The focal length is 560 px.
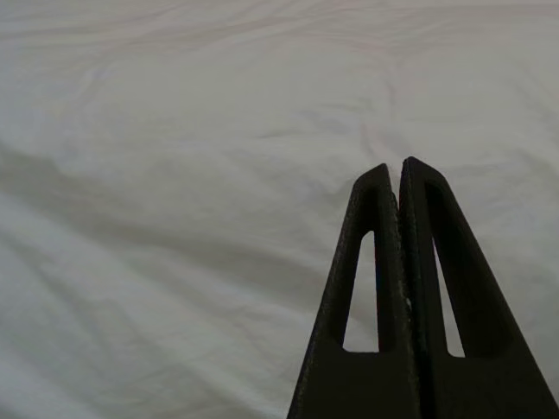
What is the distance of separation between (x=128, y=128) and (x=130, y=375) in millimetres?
215

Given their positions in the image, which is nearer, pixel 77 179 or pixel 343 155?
pixel 343 155

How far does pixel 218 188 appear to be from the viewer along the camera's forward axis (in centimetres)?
48.0

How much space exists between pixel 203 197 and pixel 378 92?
17.5cm

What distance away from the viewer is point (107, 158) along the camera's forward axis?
0.505 meters

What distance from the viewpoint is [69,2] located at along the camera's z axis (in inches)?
32.35

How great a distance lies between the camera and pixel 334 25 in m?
0.602

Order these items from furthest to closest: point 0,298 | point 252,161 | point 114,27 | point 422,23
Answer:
point 114,27 > point 422,23 > point 0,298 > point 252,161

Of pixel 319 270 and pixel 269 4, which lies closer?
pixel 319 270

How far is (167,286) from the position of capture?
1.671 ft

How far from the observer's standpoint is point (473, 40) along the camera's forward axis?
0.518m

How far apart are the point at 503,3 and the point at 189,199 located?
435 millimetres

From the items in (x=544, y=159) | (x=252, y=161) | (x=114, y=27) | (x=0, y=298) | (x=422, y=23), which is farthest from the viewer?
(x=114, y=27)

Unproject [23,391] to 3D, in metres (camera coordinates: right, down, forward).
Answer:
(-0.219, 0.158, 0.517)

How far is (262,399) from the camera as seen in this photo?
48.3cm

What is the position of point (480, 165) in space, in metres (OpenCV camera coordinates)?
(0.161, -0.035, 0.432)

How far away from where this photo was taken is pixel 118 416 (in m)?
0.515

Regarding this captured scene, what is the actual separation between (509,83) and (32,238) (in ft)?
1.457

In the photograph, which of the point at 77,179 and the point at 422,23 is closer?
the point at 77,179

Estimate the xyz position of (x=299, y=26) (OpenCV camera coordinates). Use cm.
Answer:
(2.3, -19.5, 60.0)

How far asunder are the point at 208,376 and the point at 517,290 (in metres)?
0.266

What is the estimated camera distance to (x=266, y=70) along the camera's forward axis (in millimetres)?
526

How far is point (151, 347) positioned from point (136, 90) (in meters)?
0.232
